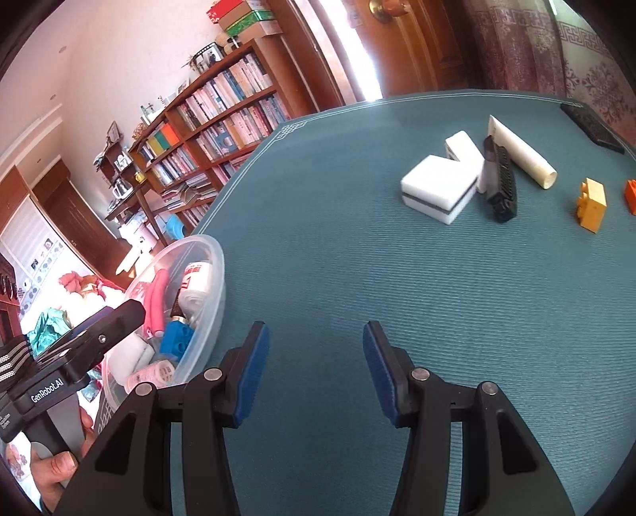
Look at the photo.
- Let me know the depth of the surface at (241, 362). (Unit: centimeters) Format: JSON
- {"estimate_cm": 8.5}
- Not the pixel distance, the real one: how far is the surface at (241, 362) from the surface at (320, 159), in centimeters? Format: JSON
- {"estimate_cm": 30.2}
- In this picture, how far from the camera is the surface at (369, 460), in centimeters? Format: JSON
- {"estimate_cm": 9.5}
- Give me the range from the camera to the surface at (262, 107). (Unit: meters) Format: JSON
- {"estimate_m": 1.006}
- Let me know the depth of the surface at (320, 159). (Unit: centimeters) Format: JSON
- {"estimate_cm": 32.1}
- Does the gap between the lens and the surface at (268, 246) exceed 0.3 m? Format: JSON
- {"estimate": false}
